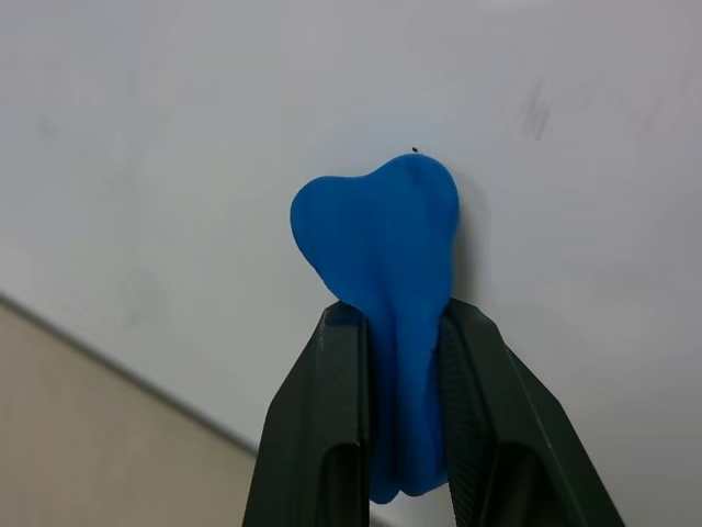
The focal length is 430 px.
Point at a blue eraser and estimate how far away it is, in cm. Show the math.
Position in the image: (374, 233)
Opposite edges: (365, 175), (446, 480)
Size in the image = sqrt((446 - 365)^2 + (480 - 175)^2) = 316 px
Physical size ≈ 6.3 cm
Depth = focal length * physical size / size in the image = 430 * 6.3 / 316 = 8.6 cm
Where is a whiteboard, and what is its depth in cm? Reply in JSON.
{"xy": [125, 156], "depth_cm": 11.9}
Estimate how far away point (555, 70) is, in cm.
8.1
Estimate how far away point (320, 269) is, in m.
0.092
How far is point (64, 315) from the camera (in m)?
0.157
